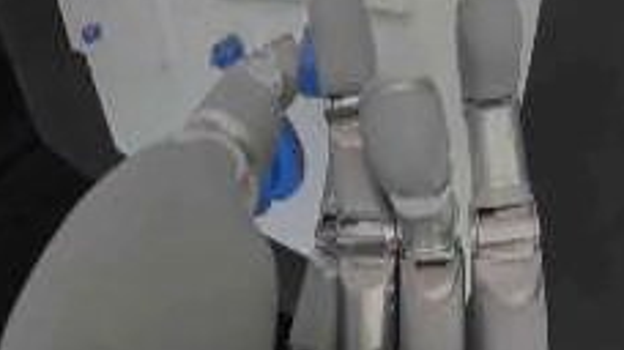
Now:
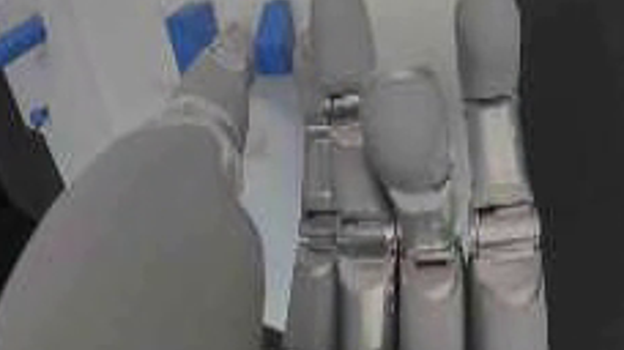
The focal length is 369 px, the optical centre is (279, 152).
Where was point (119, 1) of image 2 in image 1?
out of view
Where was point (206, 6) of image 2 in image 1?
out of view
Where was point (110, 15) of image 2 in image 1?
out of view
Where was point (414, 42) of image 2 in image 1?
out of view
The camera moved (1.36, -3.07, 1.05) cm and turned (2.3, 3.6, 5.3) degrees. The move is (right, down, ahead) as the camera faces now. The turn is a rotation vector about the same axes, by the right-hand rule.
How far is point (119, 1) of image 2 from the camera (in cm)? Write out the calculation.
Same point in image 1: out of view, so can't triangulate
Depth by eye ≈ 18.3 cm
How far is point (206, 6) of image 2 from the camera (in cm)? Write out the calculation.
Same point in image 1: out of view, so can't triangulate
Depth by eye ≈ 14.3 cm
